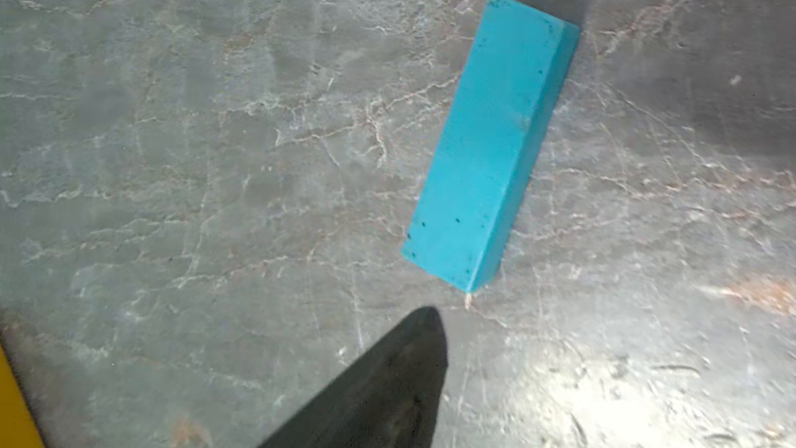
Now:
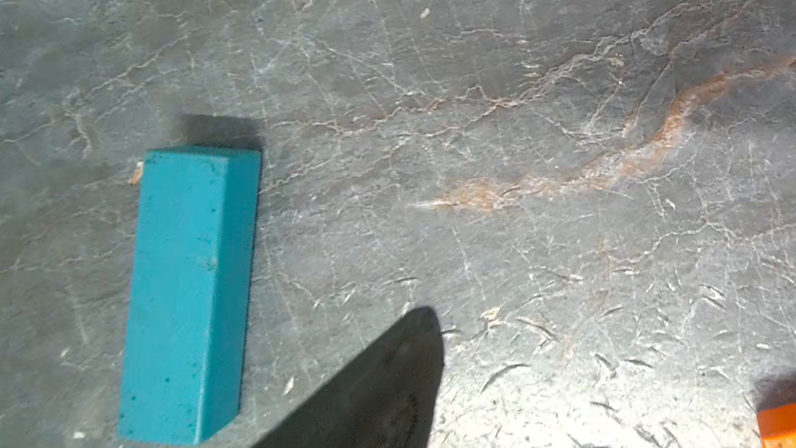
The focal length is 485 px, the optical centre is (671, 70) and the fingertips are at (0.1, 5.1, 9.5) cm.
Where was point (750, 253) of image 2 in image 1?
out of view
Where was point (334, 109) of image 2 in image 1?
[626, 166]
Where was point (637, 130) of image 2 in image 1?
out of view
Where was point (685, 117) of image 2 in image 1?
out of view
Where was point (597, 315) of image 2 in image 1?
out of view
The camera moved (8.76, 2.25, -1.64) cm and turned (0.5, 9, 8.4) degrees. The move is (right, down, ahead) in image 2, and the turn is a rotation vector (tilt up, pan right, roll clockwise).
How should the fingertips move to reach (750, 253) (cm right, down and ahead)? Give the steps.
Match in image 1: out of view, so can't triangulate
Depth by eye: about 17.2 cm
Right of the camera: about 2.8 cm
Down from the camera: about 6.1 cm
From the fingertips = (right, down, depth) - fingertips = (2.8, 6.1, 17.2) - (0.1, 5.1, 9.5) = (2.7, 1.0, 7.7) cm
Between the fingers? no
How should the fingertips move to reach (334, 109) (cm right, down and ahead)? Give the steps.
Match in image 1: (626, 166)
Lens distortion: small
Corrected for the turn = (626, 166) rotated by (-0.5, -9, -8.4) degrees = (563, 184)
Parallax in x = 563 - 334 = 229 px
Pixels from centre = 563 - 671 = -108 px
Depth = (focal length * move right - pixels from centre * move ahead) / parallax = (485 * 8.76 - (-108) * (-1.64)) / 229 = (4248.6 - 177.12) / 229 = 4071.48 / 229 = 17.8 cm
Right of the camera = (x - centre x) * depth / focal length = (334 - 671) * 17.8 / 485 = -12.4 cm
Down from the camera = (y - centre y) * depth / focal length = (109 - 70) * 17.8 / 485 = 1.4 cm
From the fingertips = (right, down, depth) - fingertips = (-12.4, 1.4, 17.8) - (0.1, 5.1, 9.5) = (-12.5, -3.7, 8.3) cm
Between the fingers? no
